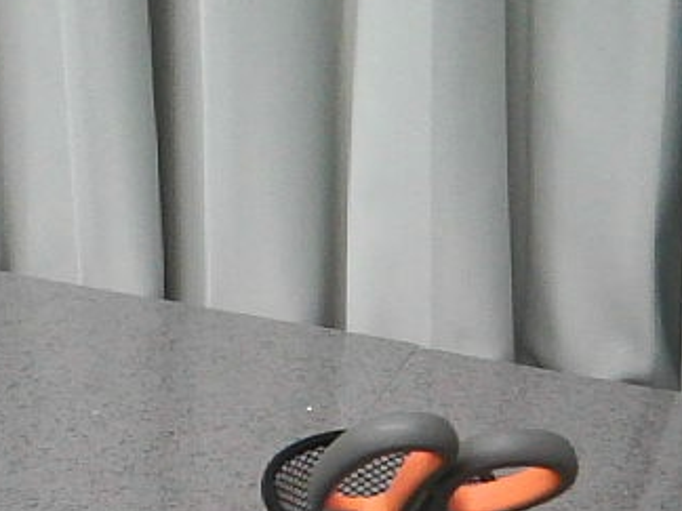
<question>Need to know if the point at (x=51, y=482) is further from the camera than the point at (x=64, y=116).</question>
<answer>no</answer>
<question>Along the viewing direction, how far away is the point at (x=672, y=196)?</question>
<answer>0.722 m</answer>
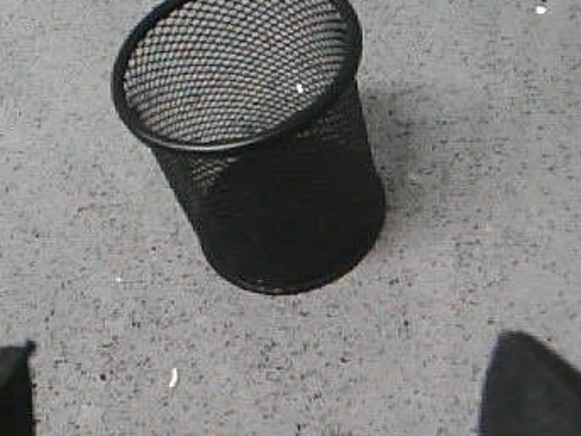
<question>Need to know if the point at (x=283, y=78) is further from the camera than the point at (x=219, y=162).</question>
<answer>yes</answer>
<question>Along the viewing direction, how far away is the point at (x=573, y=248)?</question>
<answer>0.321 m</answer>
